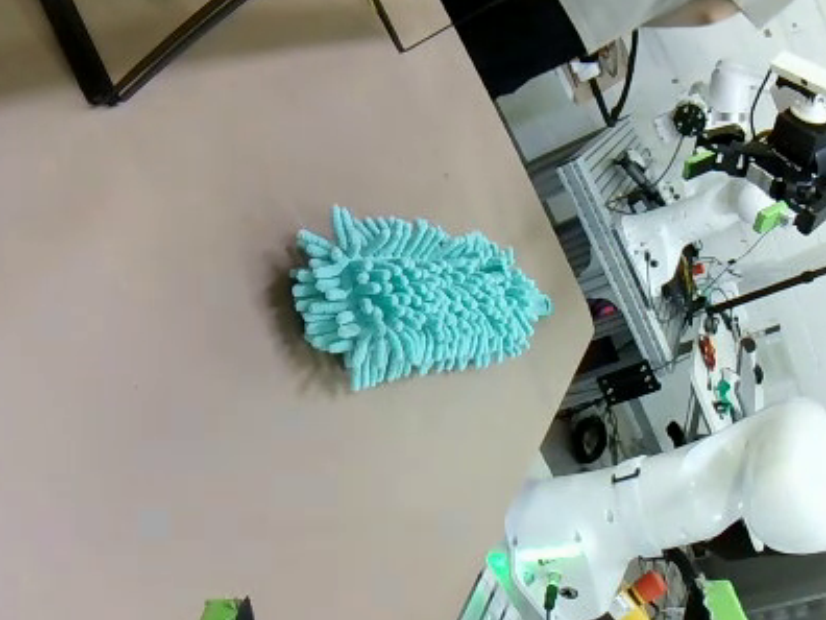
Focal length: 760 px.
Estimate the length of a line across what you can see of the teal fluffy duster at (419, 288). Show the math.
Actual size: about 11.0 cm
Opposite edges: (407, 221), (435, 369)
Size in pixels = sqrt((435 - 407)^2 + (369 - 221)^2) = 151 px
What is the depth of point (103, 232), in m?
0.343
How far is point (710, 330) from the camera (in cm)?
198.5
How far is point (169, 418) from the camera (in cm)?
35.5
